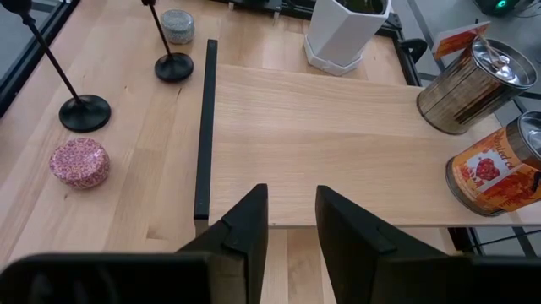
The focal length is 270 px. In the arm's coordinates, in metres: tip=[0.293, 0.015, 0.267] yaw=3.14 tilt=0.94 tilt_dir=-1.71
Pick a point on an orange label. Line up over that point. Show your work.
Orange label: at (496, 180)
Going straight down, the gripper lands at: (236, 283)
Error right in the image ≈ 0.224 m
Error up in the image ≈ 0.071 m
Image right, in the arm's axes = (cos(yaw), sin(yaw)) = (cos(3.14), sin(3.14)) = (-1.000, 0.002)
Image up, in the arm's axes = (-sin(yaw), cos(yaw)) = (-0.002, -1.000)
Move = error right * image right + error up * image up = 0.224 * (-1.000, 0.002) + 0.071 * (-0.002, -1.000) = (-0.224, -0.071) m
New position = tip + move = (0.293, 0.015) + (-0.224, -0.071) = (0.069, -0.056) m
Length of the move = sqrt((-0.224)^2 + (-0.071)^2) = 0.235 m
Lined up before moving (within 0.02 m)? 0.235 >= 0.02, so no
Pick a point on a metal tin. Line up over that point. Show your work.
Metal tin: at (491, 74)
Going straight down, the gripper lands at: (236, 283)
Error right in the image ≈ 0.240 m
Error up in the image ≈ 0.181 m
Image right, in the arm's axes = (cos(yaw), sin(yaw)) = (cos(3.14), sin(3.14)) = (-1.000, 0.002)
Image up, in the arm's axes = (-sin(yaw), cos(yaw)) = (-0.002, -1.000)
Move = error right * image right + error up * image up = 0.240 * (-1.000, 0.002) + 0.181 * (-0.002, -1.000) = (-0.240, -0.181) m
New position = tip + move = (0.293, 0.015) + (-0.240, -0.181) = (0.053, -0.166) m
Length of the move = sqrt((-0.240)^2 + (-0.181)^2) = 0.301 m
Lined up before moving (within 0.02 m)? 0.301 >= 0.02, so no
